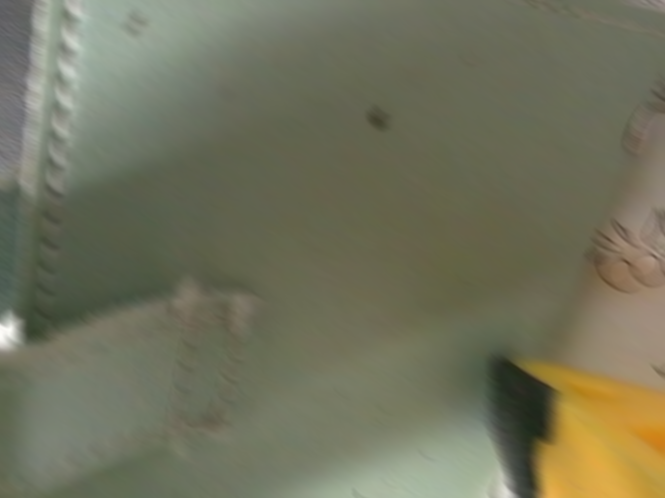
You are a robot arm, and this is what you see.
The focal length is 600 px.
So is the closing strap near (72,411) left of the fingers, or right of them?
Left
